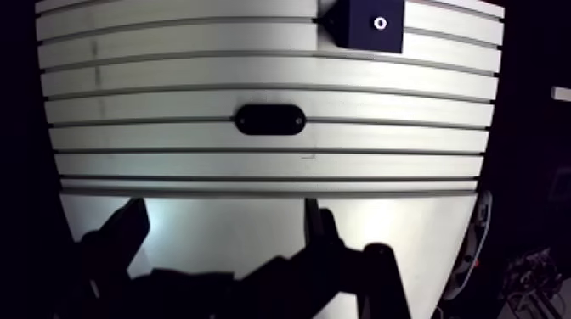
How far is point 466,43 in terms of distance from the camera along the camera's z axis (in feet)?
1.450

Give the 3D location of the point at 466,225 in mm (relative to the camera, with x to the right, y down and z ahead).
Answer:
(369, 114, 572)

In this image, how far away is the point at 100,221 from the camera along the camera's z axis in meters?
0.536

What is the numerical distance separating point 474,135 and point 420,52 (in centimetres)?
18.8

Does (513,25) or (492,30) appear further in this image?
(513,25)

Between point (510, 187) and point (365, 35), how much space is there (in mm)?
1838

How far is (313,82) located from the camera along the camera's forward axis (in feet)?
1.528

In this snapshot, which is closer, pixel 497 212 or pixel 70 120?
pixel 70 120

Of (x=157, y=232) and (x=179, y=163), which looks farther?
(x=157, y=232)

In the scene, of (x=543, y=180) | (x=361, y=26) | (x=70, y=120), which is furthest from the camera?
(x=543, y=180)

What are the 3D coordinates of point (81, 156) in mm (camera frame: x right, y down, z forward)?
(-355, -21, 496)

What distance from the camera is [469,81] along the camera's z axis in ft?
1.536

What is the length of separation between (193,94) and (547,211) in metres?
2.440

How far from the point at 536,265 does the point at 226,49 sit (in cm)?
250.4

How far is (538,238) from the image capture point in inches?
72.20

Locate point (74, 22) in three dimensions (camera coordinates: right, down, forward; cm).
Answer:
(-33.1, -23.3, 40.3)

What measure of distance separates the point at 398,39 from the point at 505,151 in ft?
5.337

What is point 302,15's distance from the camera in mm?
425

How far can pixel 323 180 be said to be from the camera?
53.6cm

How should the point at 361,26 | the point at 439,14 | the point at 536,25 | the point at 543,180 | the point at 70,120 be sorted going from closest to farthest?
the point at 361,26, the point at 439,14, the point at 70,120, the point at 536,25, the point at 543,180

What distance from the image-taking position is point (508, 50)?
4.317 ft

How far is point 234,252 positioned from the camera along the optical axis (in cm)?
57.5

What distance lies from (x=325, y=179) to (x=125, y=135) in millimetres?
339
